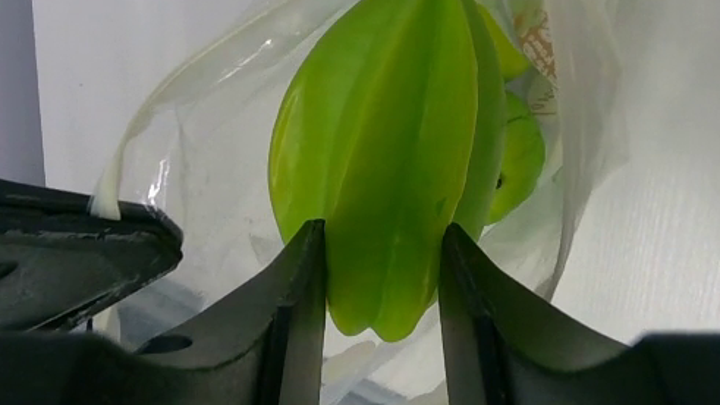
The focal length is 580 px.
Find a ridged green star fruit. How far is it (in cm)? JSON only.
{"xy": [386, 146], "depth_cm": 13.0}
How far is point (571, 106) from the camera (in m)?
0.294
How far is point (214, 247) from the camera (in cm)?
49.2
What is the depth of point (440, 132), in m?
0.131
